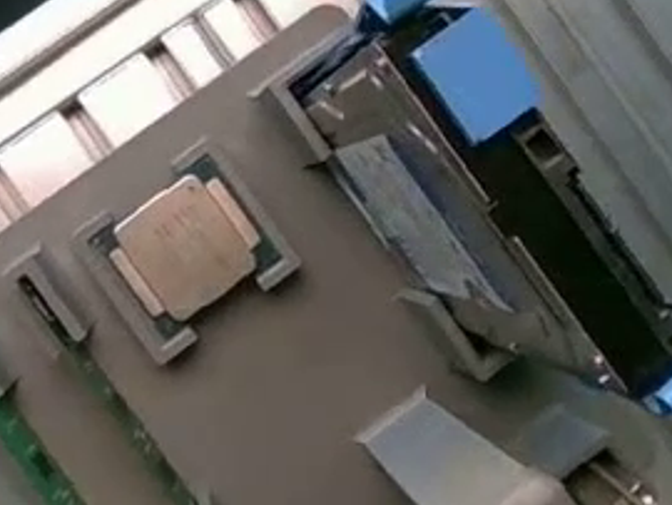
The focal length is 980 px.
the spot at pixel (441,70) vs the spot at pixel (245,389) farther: The spot at pixel (245,389).
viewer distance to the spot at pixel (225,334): 37.3 cm.
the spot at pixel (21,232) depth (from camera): 36.0 cm.
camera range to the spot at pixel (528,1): 40.0 cm.
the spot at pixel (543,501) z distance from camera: 25.2 cm.
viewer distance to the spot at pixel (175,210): 35.4 cm.
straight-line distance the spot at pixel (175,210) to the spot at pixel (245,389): 7.4 cm.
